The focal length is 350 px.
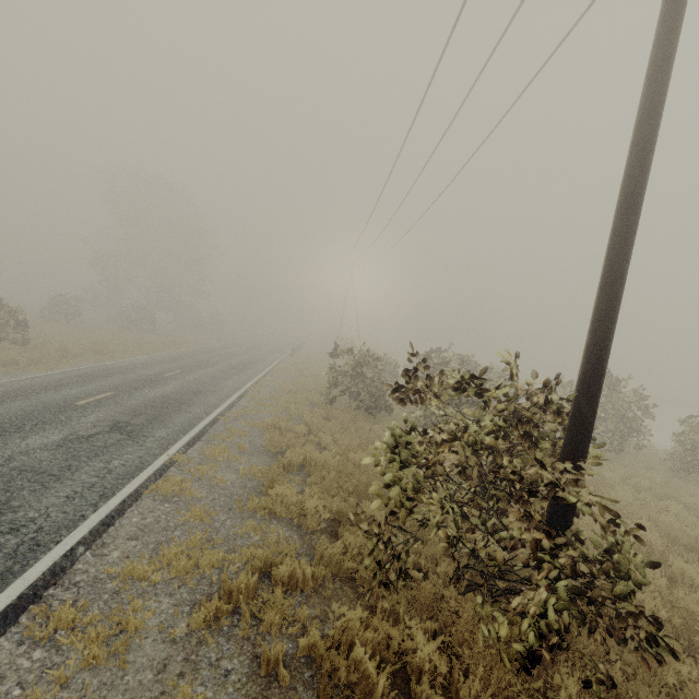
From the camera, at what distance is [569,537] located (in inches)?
160

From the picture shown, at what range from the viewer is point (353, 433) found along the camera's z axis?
12531 millimetres

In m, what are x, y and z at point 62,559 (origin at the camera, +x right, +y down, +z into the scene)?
(-3.74, 2.74, 4.56)

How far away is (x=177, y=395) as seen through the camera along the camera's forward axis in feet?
43.1

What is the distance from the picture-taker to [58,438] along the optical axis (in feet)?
25.7

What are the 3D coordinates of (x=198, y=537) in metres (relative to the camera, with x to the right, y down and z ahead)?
(-2.31, 2.88, 5.34)

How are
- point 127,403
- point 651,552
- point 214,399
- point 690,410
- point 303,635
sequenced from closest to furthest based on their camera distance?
point 303,635 → point 651,552 → point 127,403 → point 214,399 → point 690,410

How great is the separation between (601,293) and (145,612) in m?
6.50

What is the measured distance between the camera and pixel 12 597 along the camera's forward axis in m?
3.88

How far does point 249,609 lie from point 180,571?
1.18 meters

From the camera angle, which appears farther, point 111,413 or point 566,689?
point 111,413

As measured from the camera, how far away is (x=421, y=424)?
12.7 meters

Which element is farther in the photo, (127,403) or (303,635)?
(127,403)

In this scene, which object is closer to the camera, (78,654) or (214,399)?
(78,654)

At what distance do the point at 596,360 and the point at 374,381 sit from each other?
11.3 meters

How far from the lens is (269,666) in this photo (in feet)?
11.9

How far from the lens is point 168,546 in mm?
5297

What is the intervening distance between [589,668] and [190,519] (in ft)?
19.4

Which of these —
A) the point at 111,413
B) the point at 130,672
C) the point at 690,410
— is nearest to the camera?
the point at 130,672

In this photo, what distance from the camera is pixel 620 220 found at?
4.02m

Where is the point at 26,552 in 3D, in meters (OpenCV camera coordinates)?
(-4.18, 2.62, 4.53)

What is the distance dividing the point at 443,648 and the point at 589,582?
79.9 inches

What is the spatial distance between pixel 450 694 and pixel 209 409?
1051cm
